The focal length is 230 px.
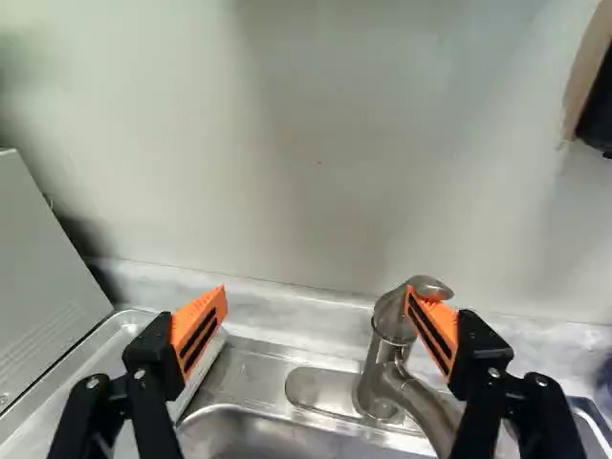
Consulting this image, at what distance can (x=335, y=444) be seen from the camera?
0.290m

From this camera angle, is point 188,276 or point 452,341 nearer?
point 452,341

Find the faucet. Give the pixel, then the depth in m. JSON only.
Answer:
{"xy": [390, 358], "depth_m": 0.233}

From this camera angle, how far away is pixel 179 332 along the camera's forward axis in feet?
0.398

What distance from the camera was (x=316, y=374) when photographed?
341 millimetres

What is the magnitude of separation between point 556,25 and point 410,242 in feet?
0.768

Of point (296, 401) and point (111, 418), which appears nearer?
point (111, 418)

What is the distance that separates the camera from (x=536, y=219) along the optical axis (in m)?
0.255

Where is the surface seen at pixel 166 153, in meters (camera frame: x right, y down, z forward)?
(-0.200, -0.116, 0.305)

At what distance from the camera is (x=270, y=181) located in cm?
29.8

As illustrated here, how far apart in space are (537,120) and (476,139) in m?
0.053

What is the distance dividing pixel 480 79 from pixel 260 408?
0.455 m

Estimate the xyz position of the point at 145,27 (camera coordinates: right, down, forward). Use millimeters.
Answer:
(-180, -225, 232)

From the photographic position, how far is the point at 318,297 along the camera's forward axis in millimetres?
368

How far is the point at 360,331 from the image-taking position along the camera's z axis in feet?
1.210

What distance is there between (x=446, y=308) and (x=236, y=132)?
11.02 inches

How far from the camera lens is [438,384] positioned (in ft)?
1.077
